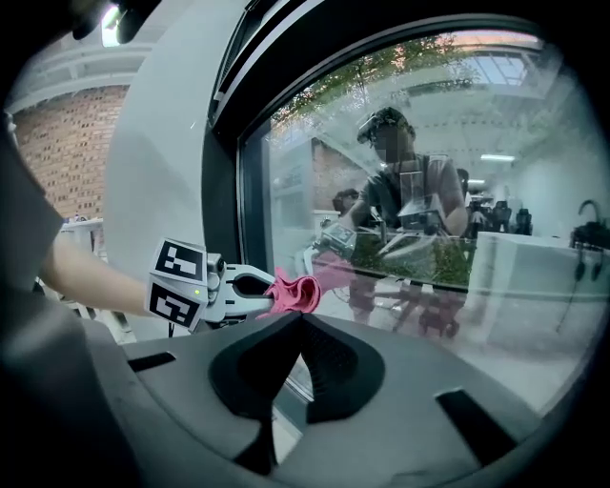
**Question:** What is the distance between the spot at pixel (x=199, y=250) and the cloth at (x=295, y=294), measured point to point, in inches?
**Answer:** 5.5 inches

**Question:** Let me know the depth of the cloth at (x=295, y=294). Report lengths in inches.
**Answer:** 6.7 inches

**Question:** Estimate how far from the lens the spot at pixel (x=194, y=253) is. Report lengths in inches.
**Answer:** 6.1 inches

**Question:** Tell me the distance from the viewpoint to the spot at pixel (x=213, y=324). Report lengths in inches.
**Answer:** 5.7 inches

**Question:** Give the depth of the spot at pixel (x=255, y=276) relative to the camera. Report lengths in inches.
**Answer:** 8.7 inches

